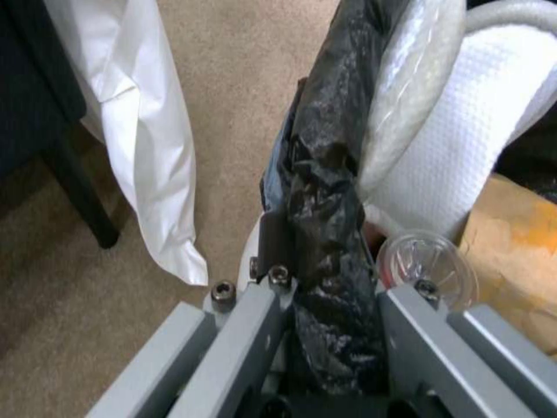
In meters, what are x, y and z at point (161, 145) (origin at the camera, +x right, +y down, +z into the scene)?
(-0.122, -0.049, 0.301)

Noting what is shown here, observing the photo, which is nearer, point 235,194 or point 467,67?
point 467,67

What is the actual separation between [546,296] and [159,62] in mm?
311

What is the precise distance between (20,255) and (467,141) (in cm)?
50.3

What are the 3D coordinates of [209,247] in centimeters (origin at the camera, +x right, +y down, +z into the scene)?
(-10.2, 4.5, 42.9)

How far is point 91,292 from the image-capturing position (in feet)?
1.225

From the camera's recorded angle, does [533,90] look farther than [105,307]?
No

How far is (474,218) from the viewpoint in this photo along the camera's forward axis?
0.171m

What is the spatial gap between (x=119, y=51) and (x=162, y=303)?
25.1cm

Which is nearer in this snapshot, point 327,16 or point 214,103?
point 214,103

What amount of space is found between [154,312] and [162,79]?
231 mm

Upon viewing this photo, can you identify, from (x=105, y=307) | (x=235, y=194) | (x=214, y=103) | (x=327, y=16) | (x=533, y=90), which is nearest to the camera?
(x=533, y=90)

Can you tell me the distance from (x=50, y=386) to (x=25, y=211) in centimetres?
18.8

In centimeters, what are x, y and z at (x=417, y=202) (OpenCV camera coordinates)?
(9.2, -0.2, 18.5)

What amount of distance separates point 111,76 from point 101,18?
0.043m

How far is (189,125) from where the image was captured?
0.347 m

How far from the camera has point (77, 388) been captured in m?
0.332

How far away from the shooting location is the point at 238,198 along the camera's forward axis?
468mm

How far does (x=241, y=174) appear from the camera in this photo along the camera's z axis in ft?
1.595

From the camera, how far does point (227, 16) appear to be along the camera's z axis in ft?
2.065

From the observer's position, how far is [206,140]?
499 mm

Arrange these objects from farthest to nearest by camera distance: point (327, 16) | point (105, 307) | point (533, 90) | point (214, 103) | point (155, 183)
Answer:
point (327, 16) → point (214, 103) → point (105, 307) → point (155, 183) → point (533, 90)

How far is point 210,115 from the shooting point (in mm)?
520
